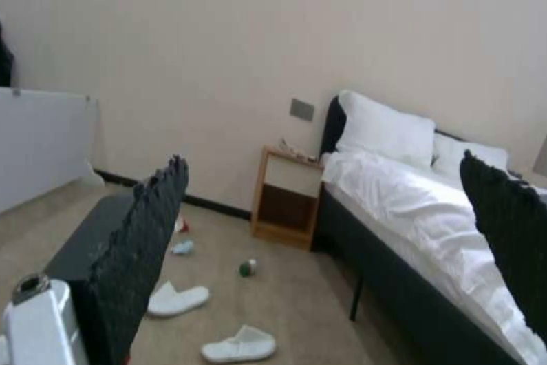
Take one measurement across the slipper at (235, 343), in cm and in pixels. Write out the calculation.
Actual span ≈ 24.8 cm
Edge pixels: (202, 347), (274, 340)
Apparent span = √((274 − 202)² + (347 − 340)²) = 72 px
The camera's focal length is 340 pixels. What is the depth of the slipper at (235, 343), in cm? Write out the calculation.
Depth = focal length × actual span / apparent span = 340 × 24.8 / 72 = 117.1 cm
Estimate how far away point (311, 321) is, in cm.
143.9
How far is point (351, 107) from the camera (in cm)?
239.1
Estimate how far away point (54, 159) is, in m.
1.773
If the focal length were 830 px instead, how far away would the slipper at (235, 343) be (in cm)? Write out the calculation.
Depth = focal length × actual span / apparent span = 830 × 24.8 / 72 = 285.9 cm
